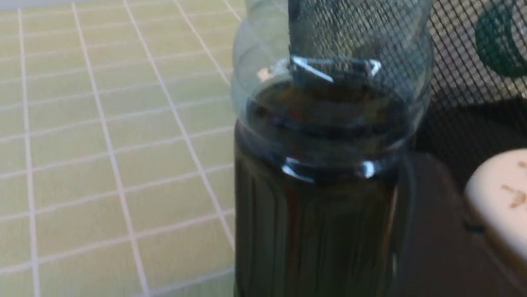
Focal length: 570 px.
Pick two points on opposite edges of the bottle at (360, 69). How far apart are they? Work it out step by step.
Physical size ≈ 7.0 cm
Edges: (234, 69), (431, 69)
Size in pixels = 431 - 234 = 197 px
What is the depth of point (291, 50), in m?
0.183
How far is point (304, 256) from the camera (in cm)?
20.9
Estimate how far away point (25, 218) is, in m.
0.315
